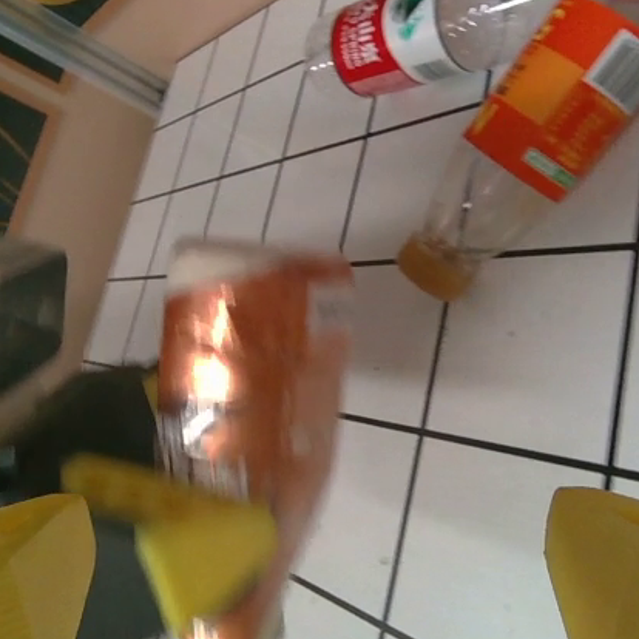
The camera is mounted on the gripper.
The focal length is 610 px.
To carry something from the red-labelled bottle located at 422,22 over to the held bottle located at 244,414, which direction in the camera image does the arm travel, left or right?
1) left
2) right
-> 1
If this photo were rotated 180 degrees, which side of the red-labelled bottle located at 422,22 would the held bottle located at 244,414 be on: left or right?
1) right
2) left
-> 1
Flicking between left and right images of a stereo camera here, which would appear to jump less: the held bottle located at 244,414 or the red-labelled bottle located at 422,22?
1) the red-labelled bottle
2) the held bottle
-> 1
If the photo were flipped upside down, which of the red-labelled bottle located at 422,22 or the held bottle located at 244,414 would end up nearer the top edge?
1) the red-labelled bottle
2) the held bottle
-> 2
